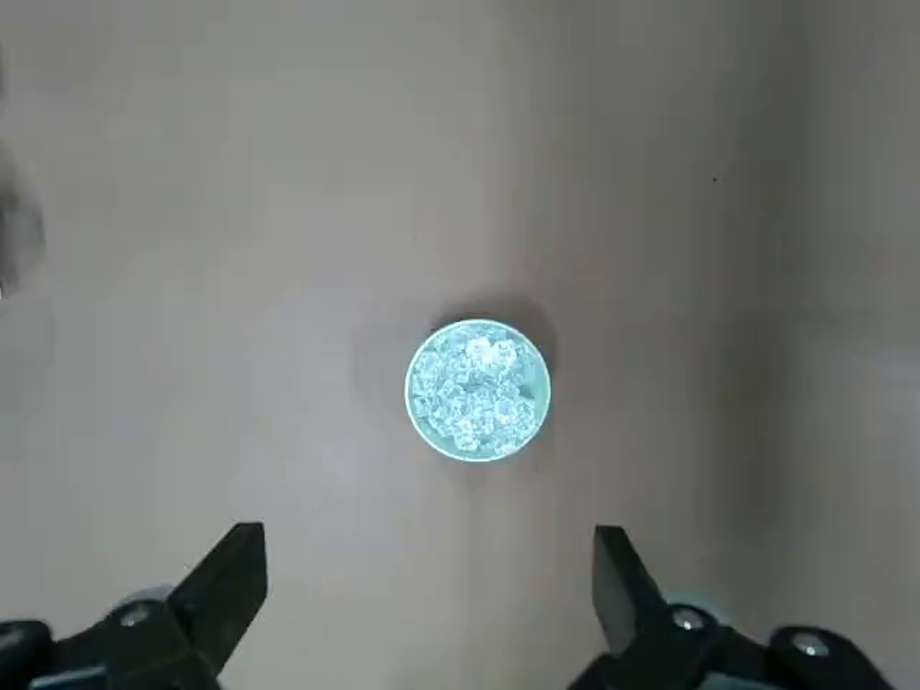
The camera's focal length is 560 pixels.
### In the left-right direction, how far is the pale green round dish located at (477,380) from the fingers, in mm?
Right 16 millimeters

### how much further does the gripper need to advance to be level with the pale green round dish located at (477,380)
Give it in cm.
37.4 centimeters

